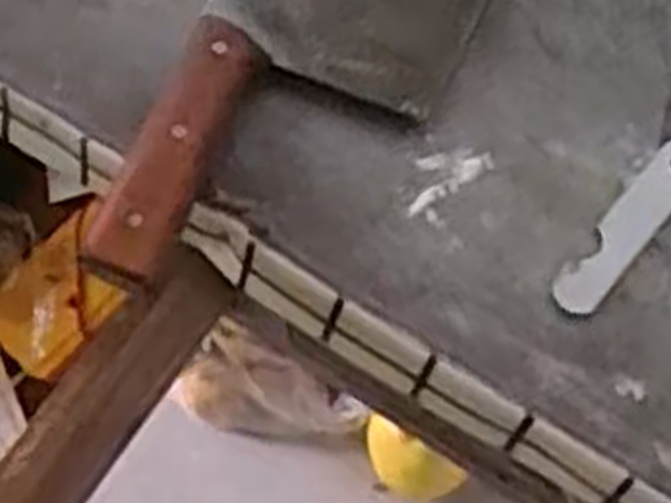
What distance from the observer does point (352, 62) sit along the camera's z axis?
0.549m

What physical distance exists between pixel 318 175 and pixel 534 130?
3.56 inches

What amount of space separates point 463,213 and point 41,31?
189mm

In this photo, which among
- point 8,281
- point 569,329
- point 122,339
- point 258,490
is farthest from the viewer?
point 258,490

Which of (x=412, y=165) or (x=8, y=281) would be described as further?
(x=8, y=281)

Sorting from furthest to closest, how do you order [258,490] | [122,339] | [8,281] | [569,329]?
[258,490], [8,281], [122,339], [569,329]

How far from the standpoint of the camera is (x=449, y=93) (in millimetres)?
550

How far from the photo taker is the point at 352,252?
0.526m

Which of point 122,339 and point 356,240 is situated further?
point 122,339

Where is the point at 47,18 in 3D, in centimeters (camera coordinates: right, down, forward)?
(-12.1, -9.7, 55.5)

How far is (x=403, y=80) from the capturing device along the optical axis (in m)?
0.550

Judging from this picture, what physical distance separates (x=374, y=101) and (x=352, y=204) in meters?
0.046

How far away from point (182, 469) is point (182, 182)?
0.835m

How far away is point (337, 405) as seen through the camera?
1291 millimetres

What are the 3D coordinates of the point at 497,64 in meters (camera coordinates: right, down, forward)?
(0.067, -0.077, 0.557)

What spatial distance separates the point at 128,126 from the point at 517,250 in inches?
6.41

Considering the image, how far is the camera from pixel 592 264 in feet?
1.721

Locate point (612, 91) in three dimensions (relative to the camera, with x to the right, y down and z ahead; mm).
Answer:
(113, -65, 552)

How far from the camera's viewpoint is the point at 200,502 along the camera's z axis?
1308 mm

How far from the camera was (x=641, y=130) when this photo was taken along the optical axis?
21.51 inches

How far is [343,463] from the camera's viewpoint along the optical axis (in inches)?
51.16

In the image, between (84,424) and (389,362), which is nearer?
(389,362)

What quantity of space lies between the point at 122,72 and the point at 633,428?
0.245 metres
